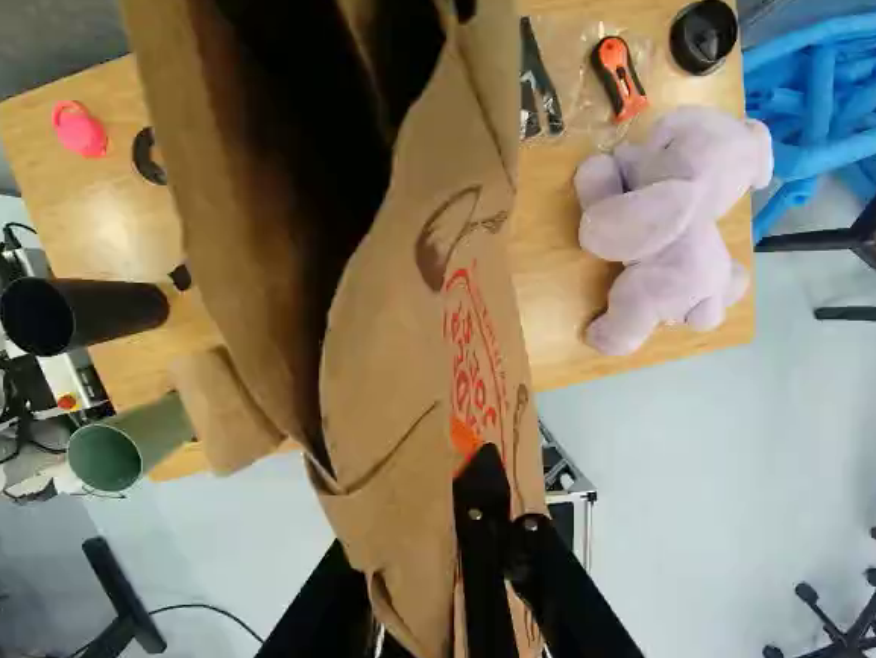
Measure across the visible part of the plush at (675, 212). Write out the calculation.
Real size ≈ 24.6 cm
Opposite edges: (669, 112), (683, 321)
Size in pixels = √((683 - 669)² + (321 - 112)²) = 209 px
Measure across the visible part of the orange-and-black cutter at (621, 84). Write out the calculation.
Real size ≈ 10.5 cm
Opposite edges: (602, 39), (635, 115)
Size in pixels = √((635 - 602)² + (115 - 39)²) = 83 px
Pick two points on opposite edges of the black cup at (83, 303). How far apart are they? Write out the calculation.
Real size ≈ 7.7 cm
Opposite edges: (83, 280), (83, 345)
Size in pixels = 345 - 280 = 65 px
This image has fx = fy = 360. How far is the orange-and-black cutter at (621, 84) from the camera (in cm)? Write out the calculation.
Distance = focal length · real size / size in pixels = 360 · 10.5 / 83 = 45.5 cm
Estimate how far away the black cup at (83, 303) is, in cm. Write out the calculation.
Distance = focal length · real size / size in pixels = 360 · 7.7 / 65 = 42.6 cm
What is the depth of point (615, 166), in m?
0.489
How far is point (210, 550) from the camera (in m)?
1.467
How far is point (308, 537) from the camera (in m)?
1.464
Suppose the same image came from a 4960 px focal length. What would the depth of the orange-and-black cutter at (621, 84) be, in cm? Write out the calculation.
Distance = focal length · real size / size in pixels = 4960 · 10.5 / 83 = 627.5 cm
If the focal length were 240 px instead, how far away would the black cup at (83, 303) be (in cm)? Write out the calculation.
Distance = focal length · real size / size in pixels = 240 · 7.7 / 65 = 28.4 cm
